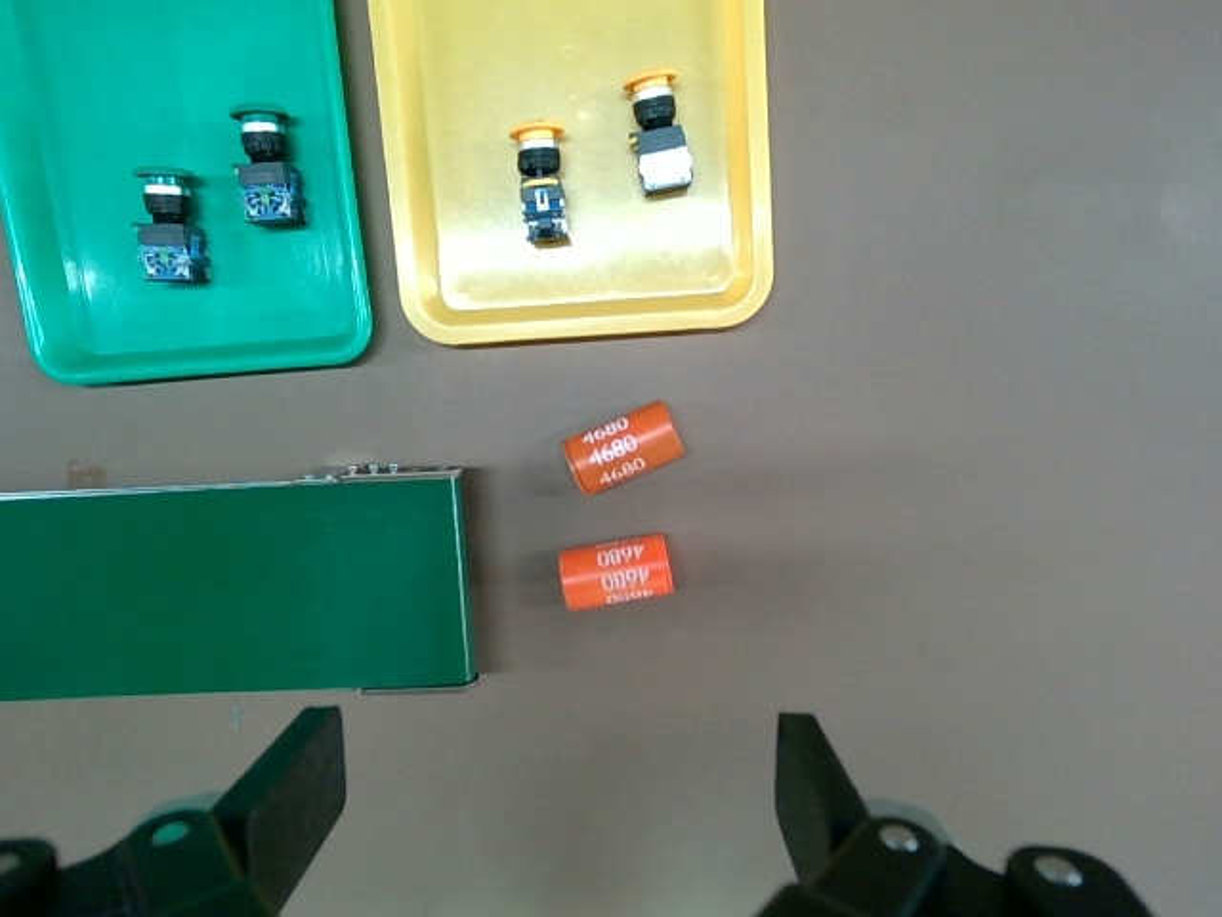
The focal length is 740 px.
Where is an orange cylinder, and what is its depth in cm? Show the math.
Pixel: (634, 444)
Edge pixels: (571, 470), (673, 427)
Apparent span = √((673 - 571)² + (470 - 427)²) = 111 px
True span ≈ 8.2 cm
Depth = focal length × true span / apparent span = 740 × 8.2 / 111 = 54.7 cm
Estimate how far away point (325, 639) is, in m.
0.521
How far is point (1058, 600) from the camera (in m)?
0.583
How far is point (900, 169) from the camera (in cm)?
53.2
